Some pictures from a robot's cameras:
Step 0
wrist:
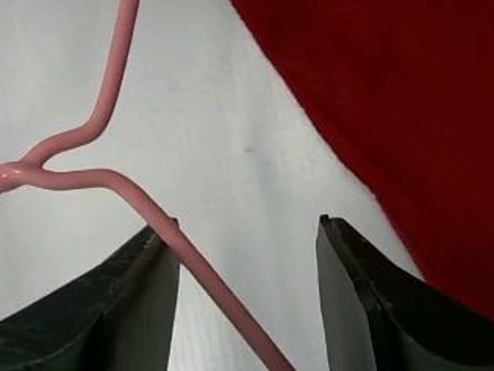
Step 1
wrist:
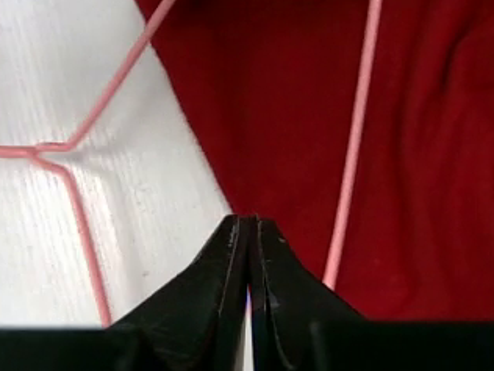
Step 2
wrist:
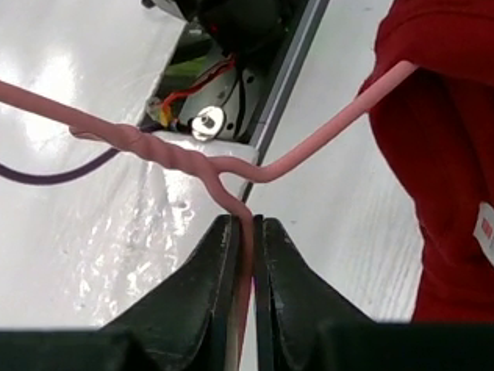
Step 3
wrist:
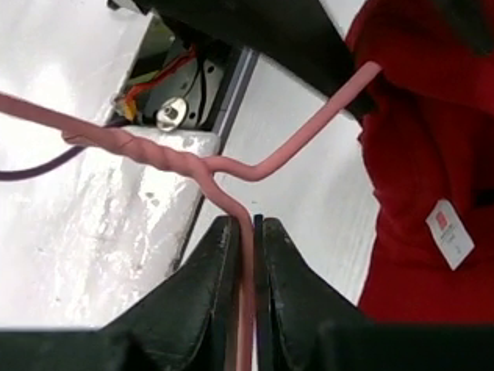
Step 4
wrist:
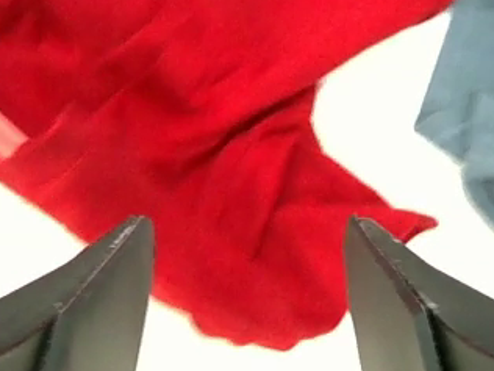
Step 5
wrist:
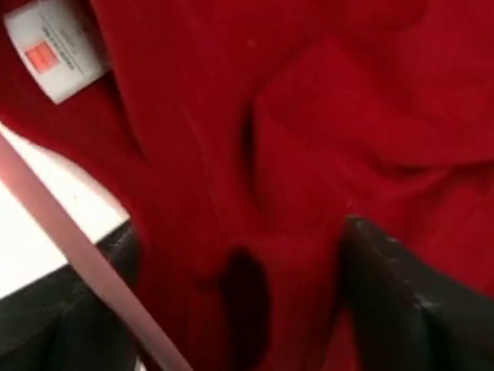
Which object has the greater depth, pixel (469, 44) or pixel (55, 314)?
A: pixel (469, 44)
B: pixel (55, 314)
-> A: pixel (469, 44)
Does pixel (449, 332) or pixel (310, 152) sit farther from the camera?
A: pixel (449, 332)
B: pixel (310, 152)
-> B: pixel (310, 152)
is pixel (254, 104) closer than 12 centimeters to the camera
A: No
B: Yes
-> A: No
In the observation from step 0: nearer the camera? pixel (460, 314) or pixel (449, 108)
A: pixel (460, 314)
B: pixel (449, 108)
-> A: pixel (460, 314)
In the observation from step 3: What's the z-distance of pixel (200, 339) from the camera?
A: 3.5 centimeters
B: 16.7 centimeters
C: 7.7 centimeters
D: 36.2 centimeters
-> C: 7.7 centimeters
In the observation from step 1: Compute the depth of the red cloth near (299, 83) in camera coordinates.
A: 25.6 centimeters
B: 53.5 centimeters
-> A: 25.6 centimeters
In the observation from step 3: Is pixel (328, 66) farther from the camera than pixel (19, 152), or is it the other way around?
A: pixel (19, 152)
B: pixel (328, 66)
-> A: pixel (19, 152)
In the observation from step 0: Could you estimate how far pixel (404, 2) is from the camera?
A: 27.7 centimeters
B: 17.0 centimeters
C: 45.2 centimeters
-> B: 17.0 centimeters
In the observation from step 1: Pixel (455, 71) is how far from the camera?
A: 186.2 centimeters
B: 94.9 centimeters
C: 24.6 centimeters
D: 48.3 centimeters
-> C: 24.6 centimeters
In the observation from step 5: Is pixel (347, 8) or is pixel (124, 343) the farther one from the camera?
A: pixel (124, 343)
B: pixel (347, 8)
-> B: pixel (347, 8)
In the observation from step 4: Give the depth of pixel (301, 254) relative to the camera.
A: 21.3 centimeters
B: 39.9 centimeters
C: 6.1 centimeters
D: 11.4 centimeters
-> B: 39.9 centimeters
